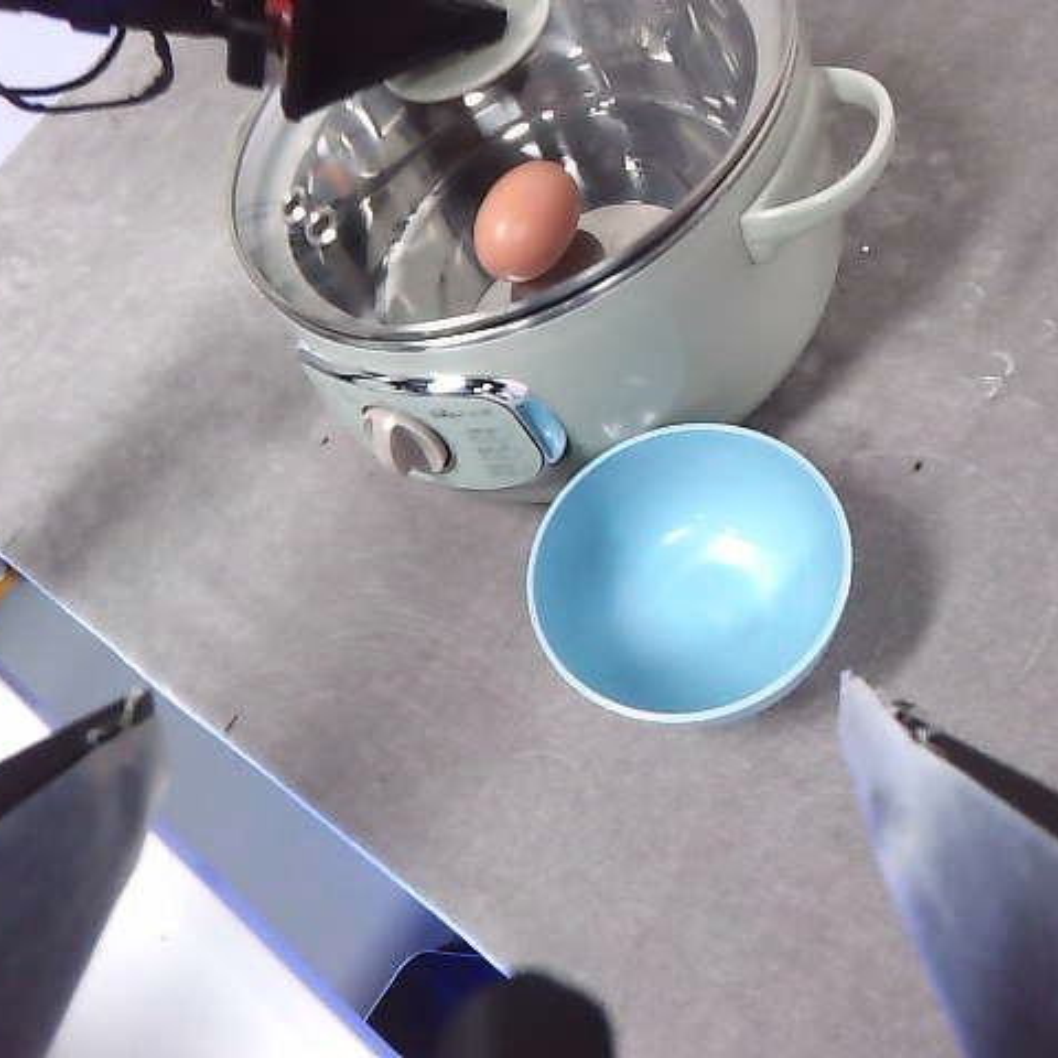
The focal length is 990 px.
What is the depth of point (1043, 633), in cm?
35.9
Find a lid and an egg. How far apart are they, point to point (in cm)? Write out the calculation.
Lid: pixel (640, 93), depth ~ 44.5 cm
Egg: pixel (527, 219), depth ~ 43.2 cm
Offset across the image ~ 7.8 cm
Depth offset = 44.5 - 43.2 = 1.3 cm
Total distance = sqrt(offset across the image**2 + depth offset**2) = sqrt(7.8**2 + 1.3**2) = 7.9 cm
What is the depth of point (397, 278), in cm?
47.5
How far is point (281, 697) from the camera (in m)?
0.470
